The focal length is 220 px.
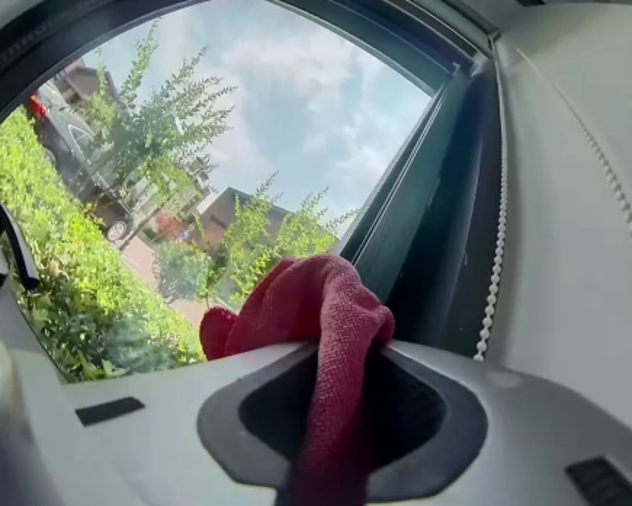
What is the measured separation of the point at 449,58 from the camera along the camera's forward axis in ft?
0.96

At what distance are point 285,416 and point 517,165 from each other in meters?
0.24

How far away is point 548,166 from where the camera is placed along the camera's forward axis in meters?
0.10

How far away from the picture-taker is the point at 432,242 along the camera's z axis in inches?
5.55

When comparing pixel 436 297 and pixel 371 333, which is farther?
pixel 436 297

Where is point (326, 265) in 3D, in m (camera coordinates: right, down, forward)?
(0.005, 0.006, 0.113)

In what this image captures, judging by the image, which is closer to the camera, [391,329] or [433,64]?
[391,329]

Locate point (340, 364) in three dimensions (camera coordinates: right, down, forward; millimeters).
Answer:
(9, 45, 84)

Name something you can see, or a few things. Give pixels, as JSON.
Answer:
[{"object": "bead chain", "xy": [496, 260]}, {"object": "red cloth", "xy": [316, 333]}]

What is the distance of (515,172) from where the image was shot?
132 mm

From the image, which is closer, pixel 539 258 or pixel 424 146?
pixel 539 258

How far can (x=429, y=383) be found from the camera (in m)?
0.06

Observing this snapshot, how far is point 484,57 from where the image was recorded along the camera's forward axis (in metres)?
0.28

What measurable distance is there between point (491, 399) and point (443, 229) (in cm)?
12.2

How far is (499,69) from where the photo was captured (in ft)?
0.85

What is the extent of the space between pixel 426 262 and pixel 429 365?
0.261ft

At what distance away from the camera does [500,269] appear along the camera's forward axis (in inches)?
4.13

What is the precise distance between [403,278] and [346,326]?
67mm
